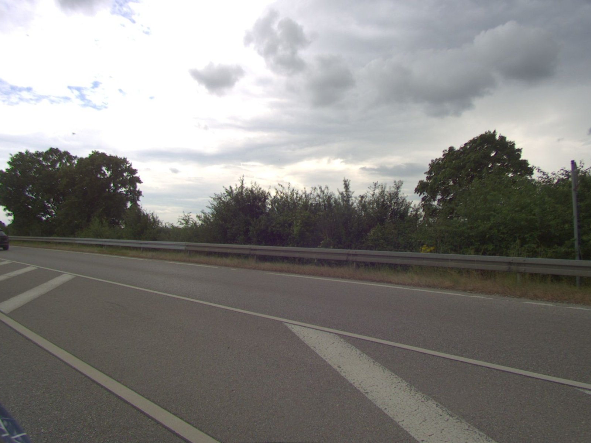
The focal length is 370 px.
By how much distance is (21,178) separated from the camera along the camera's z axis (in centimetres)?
3912

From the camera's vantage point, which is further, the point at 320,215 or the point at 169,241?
the point at 169,241

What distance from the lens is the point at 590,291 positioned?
7.15 m

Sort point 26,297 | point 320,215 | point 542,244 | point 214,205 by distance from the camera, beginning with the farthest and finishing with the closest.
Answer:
point 214,205 > point 320,215 > point 542,244 > point 26,297

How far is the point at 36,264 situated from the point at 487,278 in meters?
15.7

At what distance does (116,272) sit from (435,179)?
25.9 m

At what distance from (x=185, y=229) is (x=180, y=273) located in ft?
25.4

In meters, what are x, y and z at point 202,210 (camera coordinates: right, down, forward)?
(-4.47, -0.50, 17.52)

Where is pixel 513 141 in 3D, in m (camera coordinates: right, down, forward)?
(16.88, -6.04, 29.30)

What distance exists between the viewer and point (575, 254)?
339 inches

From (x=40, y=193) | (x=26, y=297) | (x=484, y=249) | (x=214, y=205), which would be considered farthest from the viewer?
(x=40, y=193)

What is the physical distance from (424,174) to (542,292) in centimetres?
2650

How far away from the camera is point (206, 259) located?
14.7 meters

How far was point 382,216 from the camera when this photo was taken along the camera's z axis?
12730 mm

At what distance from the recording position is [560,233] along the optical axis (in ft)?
26.7

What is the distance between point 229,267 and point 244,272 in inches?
62.4

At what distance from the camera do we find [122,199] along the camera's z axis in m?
33.7

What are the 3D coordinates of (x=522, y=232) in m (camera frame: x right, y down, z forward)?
(5.58, 0.26, 9.28)

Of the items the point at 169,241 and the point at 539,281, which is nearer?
the point at 539,281

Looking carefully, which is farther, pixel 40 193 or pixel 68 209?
pixel 40 193

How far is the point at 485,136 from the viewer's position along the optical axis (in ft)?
96.8

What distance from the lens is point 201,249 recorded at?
14.8 m

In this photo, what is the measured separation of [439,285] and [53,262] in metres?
14.9
